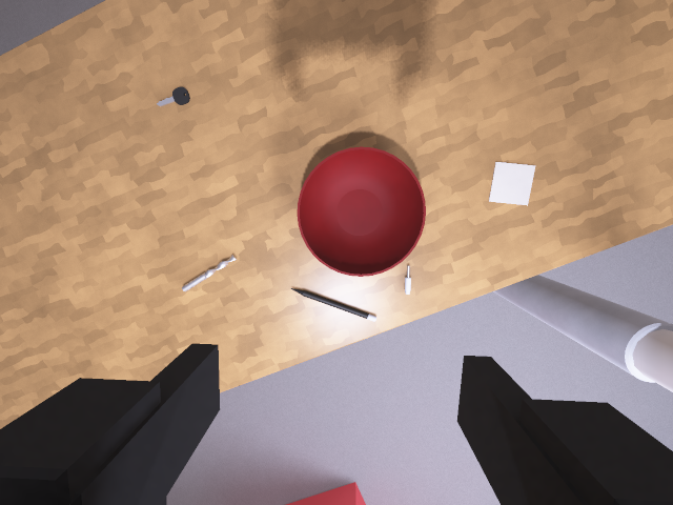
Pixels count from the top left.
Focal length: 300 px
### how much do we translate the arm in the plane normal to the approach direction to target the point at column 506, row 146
21.9 centimetres right; 13.7 centimetres up

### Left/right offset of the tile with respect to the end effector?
22.9 centimetres right

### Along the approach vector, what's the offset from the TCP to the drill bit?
33.6 centimetres

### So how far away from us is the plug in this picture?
43.6 centimetres

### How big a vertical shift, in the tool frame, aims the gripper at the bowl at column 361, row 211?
5.0 centimetres up

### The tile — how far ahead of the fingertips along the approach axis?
33.6 centimetres

